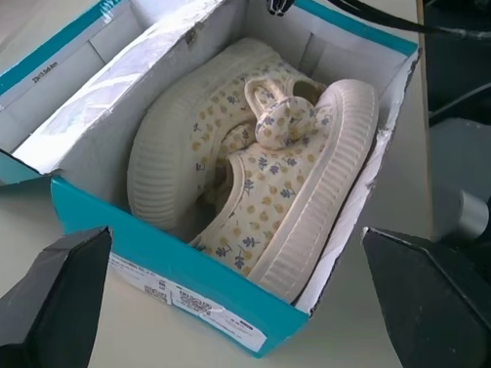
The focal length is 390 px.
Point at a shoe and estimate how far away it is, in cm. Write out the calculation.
Pixel: (283, 190)
Edge pixels: (227, 158), (345, 199)
Apparent size = √((345 - 227)² + (199 - 158)²) = 125 px
Real size ≈ 6.8 cm
Depth = focal length × real size / apparent size = 390 × 6.8 / 125 = 21.2 cm
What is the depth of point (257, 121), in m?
0.237
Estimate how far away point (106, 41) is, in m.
0.302
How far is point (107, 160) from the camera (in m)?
0.202
